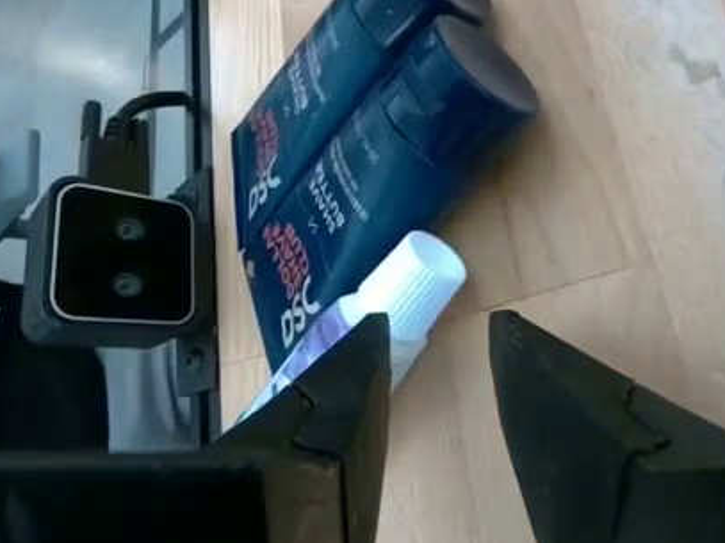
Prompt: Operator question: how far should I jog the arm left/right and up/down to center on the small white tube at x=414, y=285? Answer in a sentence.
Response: To point right at the small white tube at x=414, y=285, I need to shift 0.4 centimetres to the left and 0.6 centimetres up.

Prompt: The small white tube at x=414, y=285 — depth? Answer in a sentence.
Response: The depth of the small white tube at x=414, y=285 is 11.5 centimetres.

